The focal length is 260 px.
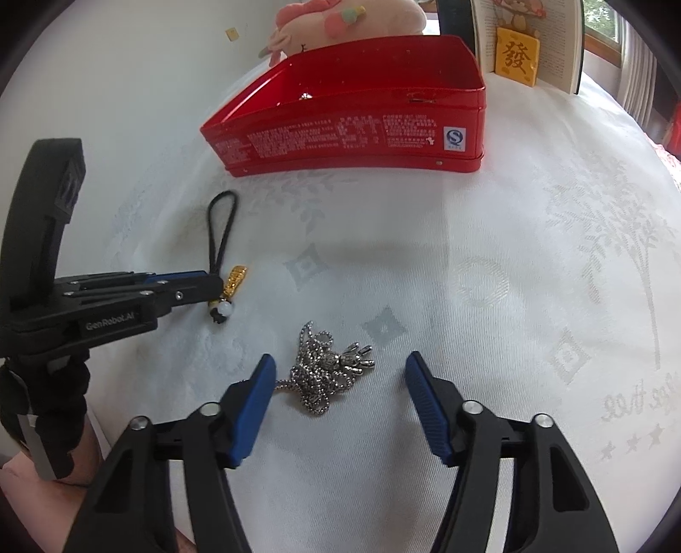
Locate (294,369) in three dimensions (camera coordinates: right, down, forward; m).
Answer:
(-0.024, 0.042, 0.135)

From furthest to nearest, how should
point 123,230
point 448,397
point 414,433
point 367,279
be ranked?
1. point 123,230
2. point 367,279
3. point 414,433
4. point 448,397

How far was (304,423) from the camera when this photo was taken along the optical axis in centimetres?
12.2

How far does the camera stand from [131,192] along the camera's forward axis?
1.301ft

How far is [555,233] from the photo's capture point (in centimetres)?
12.3

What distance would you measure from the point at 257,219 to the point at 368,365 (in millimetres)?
146

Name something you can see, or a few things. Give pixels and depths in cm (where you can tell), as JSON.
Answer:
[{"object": "pink plush toy", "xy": [340, 21]}, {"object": "yellow card", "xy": [516, 59]}, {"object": "heaped silver chain", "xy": [323, 370]}, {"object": "cord", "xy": [219, 229]}, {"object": "open red tin", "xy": [340, 141], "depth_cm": 17.5}]

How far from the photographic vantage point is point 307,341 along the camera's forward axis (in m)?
0.140

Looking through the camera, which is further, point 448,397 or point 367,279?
point 367,279

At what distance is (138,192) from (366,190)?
0.465 m

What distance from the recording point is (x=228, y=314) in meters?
0.164

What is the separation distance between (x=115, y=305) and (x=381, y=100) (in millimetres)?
184

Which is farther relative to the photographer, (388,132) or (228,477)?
(388,132)

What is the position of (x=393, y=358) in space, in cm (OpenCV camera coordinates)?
(2.7, 3.4, 12.5)

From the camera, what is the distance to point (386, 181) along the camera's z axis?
0.589 feet

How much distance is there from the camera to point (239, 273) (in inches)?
6.90

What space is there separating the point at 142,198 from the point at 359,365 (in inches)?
18.26

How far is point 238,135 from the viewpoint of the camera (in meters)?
0.189
